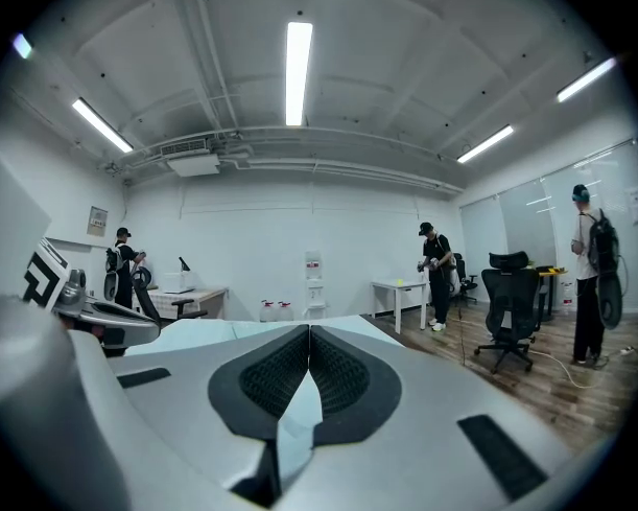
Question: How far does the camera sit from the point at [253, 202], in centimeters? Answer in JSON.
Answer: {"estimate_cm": 264.3}

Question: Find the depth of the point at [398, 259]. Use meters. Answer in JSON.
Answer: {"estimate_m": 3.054}

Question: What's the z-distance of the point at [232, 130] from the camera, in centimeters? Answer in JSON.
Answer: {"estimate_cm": 156.5}

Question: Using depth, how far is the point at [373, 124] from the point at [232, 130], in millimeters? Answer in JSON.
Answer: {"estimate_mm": 2546}

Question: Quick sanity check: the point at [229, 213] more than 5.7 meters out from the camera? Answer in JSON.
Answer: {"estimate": false}

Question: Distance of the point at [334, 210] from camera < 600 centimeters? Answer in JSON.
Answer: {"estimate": true}

